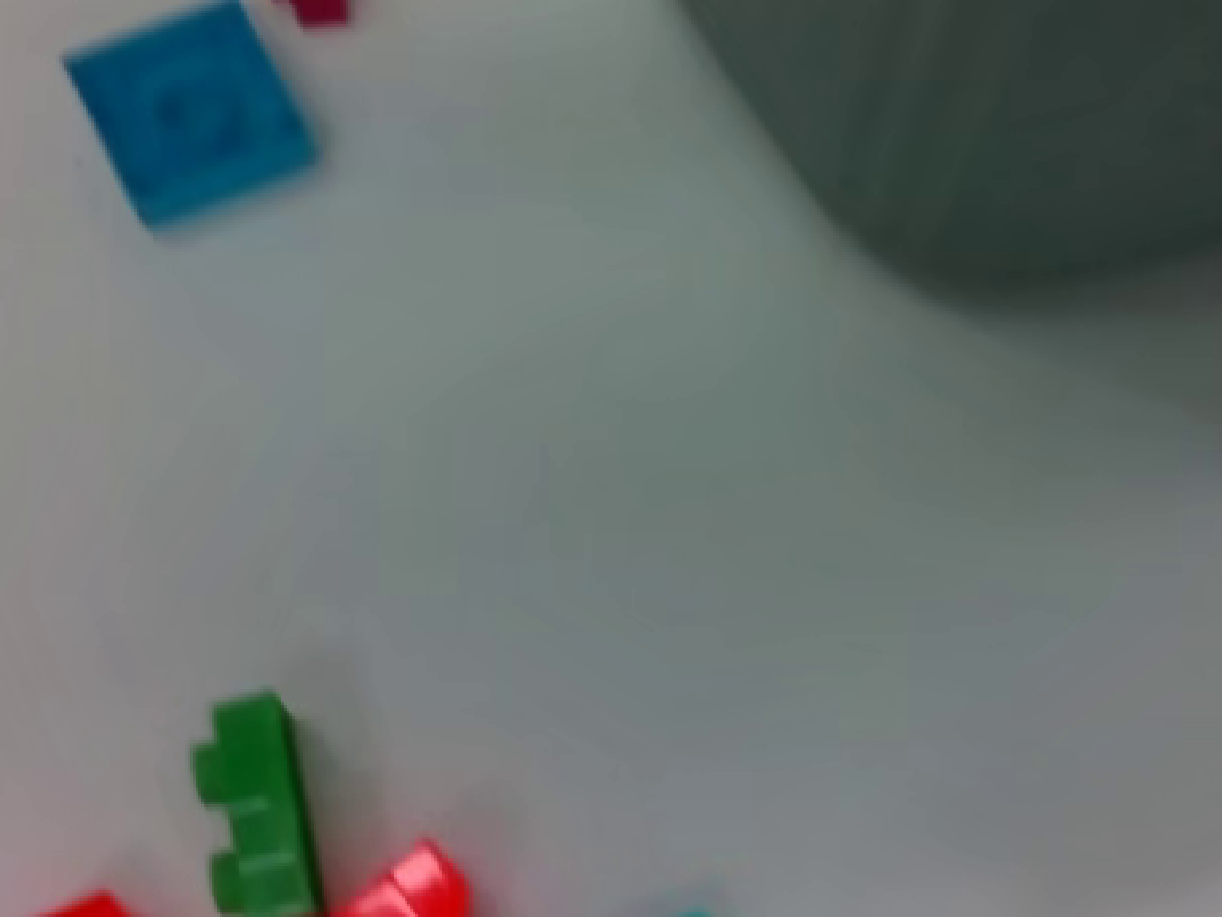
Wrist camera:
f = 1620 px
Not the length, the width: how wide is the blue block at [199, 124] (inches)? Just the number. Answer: 1.2
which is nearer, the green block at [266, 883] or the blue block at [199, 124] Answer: green block
